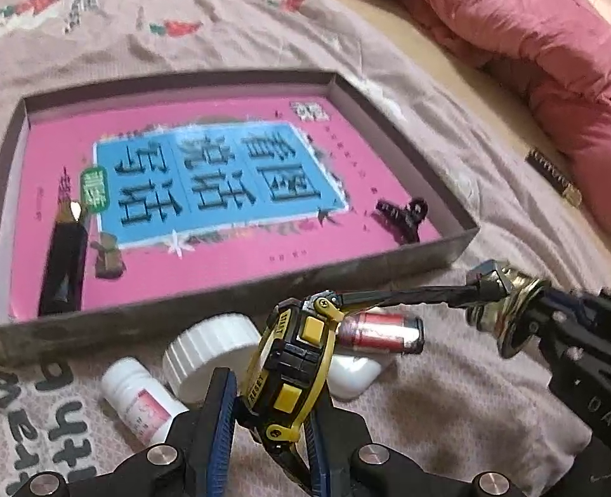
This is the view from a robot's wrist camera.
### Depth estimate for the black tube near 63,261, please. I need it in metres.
0.172m.

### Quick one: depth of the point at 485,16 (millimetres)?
575mm.

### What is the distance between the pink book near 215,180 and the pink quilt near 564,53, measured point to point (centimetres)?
55.2cm.

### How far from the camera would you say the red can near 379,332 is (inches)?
8.1in.

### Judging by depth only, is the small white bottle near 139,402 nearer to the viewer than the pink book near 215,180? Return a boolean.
True

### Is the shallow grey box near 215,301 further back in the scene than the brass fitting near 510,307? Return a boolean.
True

